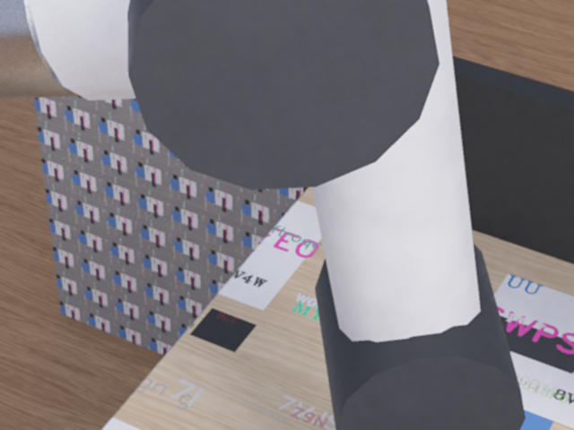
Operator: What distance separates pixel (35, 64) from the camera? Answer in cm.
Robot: 49.9cm.
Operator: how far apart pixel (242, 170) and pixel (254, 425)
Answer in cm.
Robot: 48.7cm.
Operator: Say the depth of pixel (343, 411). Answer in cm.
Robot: 71.9cm.
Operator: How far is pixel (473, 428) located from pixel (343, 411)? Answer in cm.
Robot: 6.7cm.
